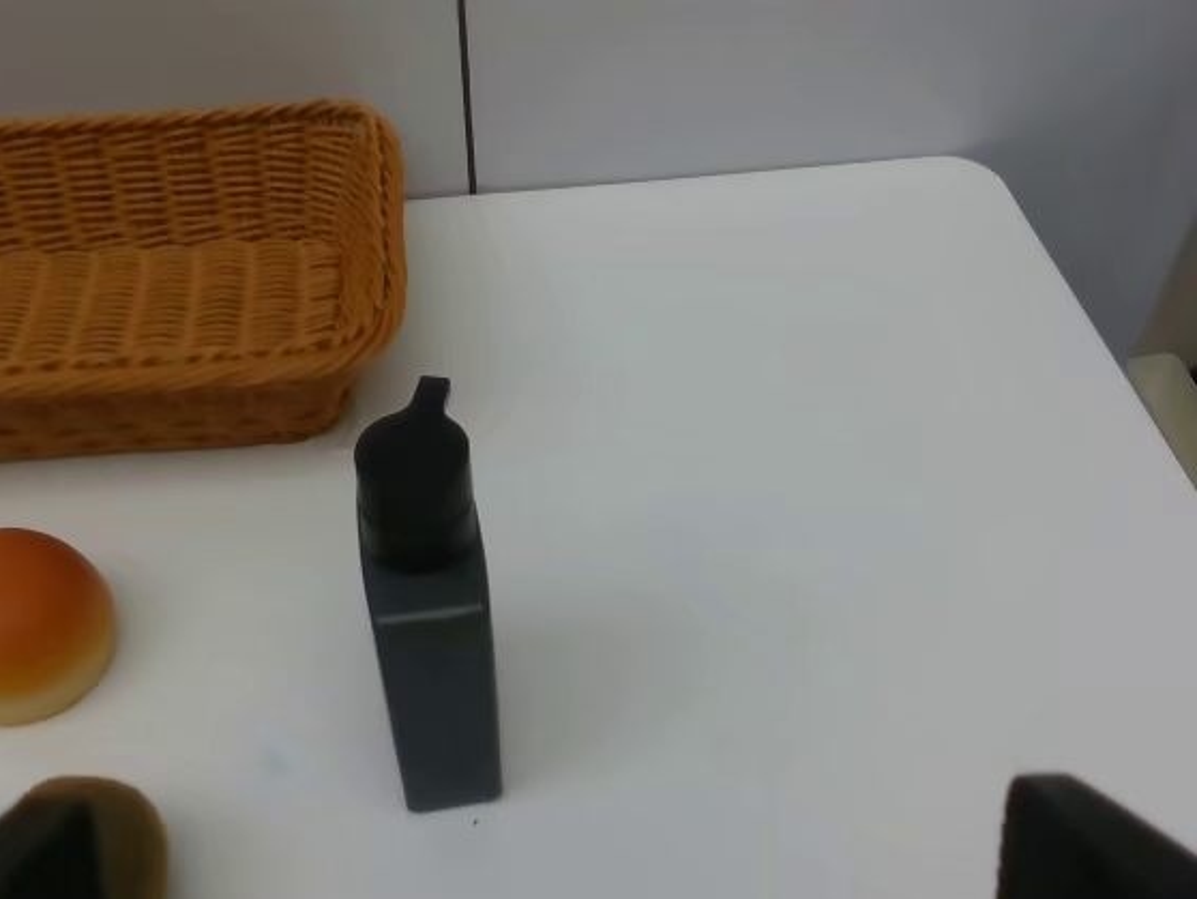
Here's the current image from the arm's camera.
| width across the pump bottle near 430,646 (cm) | 3 |
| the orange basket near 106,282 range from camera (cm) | 64 |
